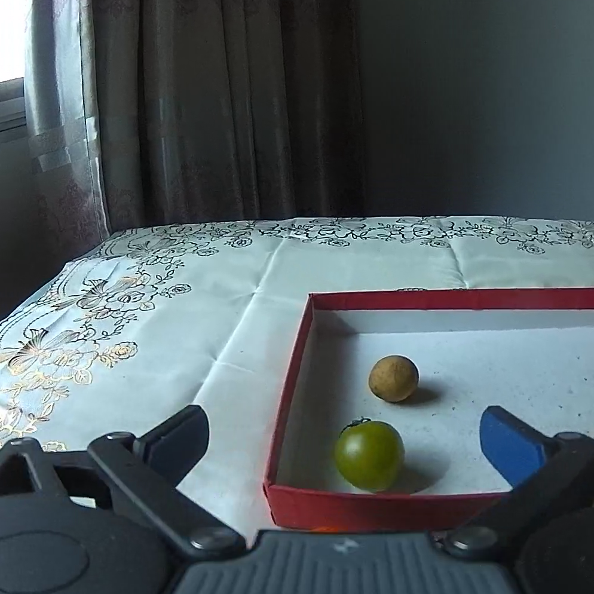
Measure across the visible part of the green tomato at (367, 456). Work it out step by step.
True size ≈ 3.4 cm
Edges: (334, 456), (404, 456)
Apparent size = 404 - 334 = 70 px
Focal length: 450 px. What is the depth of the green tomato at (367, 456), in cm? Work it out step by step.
Distance from the camera = focal length * true size / apparent size = 450 * 3.4 / 70 = 21.9 cm
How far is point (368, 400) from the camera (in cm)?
27.7
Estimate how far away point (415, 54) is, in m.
1.09
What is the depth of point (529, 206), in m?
1.11
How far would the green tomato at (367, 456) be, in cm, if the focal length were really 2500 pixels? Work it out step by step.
Distance from the camera = focal length * true size / apparent size = 2500 * 3.4 / 70 = 121.4 cm
